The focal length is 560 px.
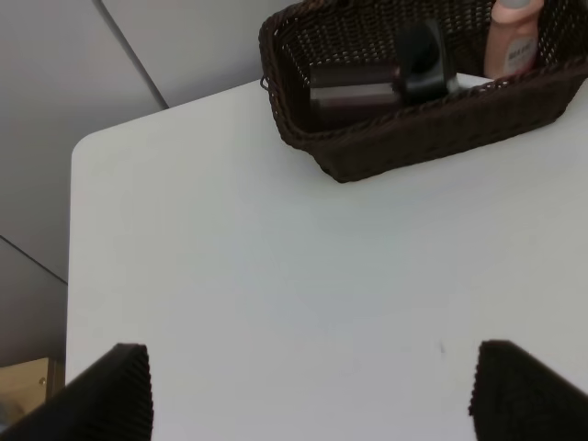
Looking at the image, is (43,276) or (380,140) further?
(43,276)

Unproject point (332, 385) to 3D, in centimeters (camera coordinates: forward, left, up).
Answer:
(46.8, -3.2, -14.0)

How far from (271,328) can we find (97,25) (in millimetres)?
368

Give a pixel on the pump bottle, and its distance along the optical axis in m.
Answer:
(367, 84), 0.541 m

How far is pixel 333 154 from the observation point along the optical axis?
1.668 ft

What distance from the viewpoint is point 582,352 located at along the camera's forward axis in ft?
1.441

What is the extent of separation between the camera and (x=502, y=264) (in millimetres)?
488

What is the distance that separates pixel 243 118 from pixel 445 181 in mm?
241

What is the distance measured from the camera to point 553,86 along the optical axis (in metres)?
0.484

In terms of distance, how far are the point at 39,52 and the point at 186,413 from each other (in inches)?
16.18

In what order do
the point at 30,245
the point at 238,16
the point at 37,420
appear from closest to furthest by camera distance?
the point at 37,420 < the point at 238,16 < the point at 30,245

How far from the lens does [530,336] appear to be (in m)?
0.453

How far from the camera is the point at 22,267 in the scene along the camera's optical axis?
0.931m

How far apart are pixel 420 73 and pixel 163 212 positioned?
29.9 cm

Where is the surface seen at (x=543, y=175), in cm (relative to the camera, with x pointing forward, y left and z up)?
(52.0, -23.0, 4.0)

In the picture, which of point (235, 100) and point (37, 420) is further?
point (235, 100)

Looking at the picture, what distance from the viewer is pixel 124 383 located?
0.329 ft

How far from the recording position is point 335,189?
0.564 metres
